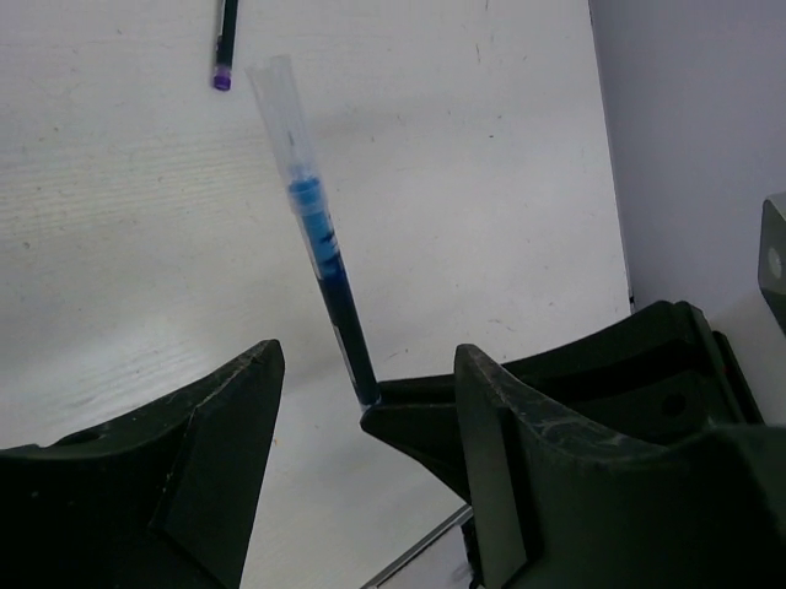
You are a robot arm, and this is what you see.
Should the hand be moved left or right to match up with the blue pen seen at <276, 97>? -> left
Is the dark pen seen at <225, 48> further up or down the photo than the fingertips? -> up
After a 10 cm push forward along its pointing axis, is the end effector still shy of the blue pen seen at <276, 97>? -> yes
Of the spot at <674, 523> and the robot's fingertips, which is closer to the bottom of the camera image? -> the spot at <674, 523>
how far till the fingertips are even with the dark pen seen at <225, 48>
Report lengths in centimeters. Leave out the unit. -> 20.4
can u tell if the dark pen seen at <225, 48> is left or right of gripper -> left
